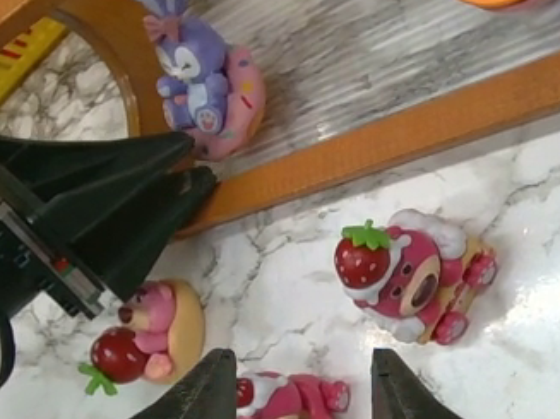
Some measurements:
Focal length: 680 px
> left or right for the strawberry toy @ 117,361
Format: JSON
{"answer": "left"}
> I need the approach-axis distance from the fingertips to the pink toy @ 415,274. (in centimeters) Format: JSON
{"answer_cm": 8.7}
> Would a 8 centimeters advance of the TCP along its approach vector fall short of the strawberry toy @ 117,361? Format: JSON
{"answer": true}
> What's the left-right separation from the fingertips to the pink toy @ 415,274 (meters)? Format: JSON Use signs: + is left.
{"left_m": -0.040}
